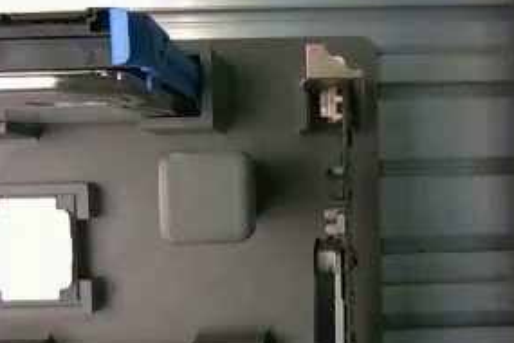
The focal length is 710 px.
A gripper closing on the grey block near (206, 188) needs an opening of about 0.029 m.
